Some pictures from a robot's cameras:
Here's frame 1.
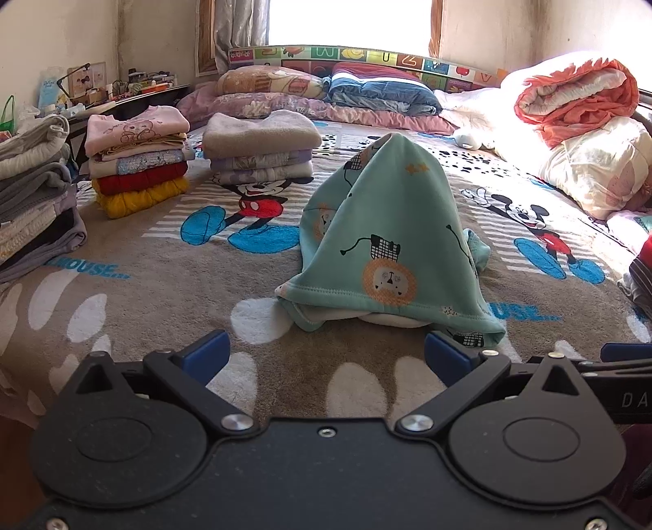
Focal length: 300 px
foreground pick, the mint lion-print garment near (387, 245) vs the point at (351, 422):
point at (351, 422)
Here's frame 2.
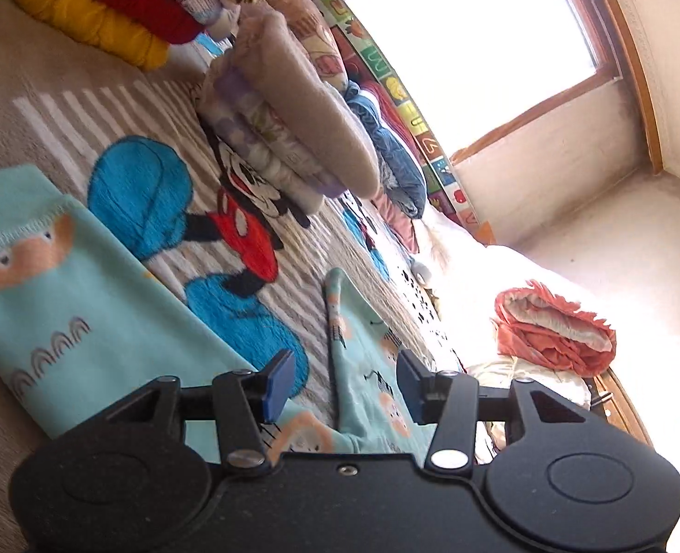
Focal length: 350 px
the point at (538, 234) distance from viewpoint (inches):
79
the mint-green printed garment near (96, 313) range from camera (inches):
5
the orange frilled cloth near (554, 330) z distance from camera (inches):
39
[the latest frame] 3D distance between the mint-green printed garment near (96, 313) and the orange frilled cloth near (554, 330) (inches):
48
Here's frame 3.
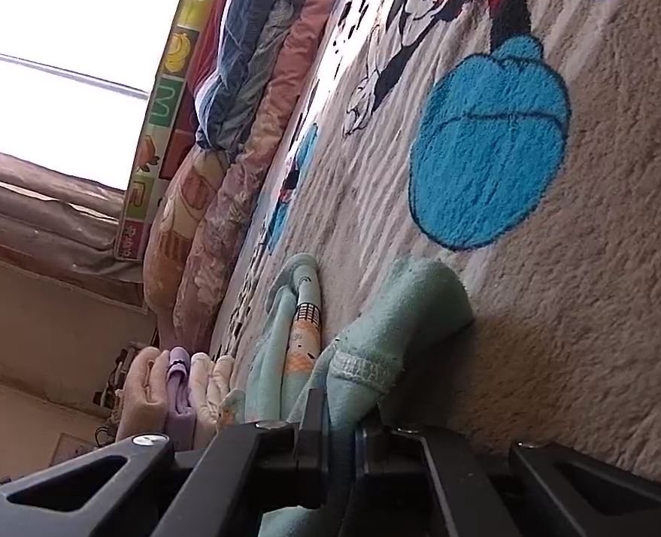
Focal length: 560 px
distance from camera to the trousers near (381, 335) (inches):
5
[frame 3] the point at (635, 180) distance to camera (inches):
4
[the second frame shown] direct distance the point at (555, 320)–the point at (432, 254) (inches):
25
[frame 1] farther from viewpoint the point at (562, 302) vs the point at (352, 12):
point at (352, 12)
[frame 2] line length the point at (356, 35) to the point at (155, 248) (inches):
64
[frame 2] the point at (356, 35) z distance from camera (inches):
53
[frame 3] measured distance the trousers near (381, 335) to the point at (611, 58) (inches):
3
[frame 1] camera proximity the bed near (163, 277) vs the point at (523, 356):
point at (523, 356)
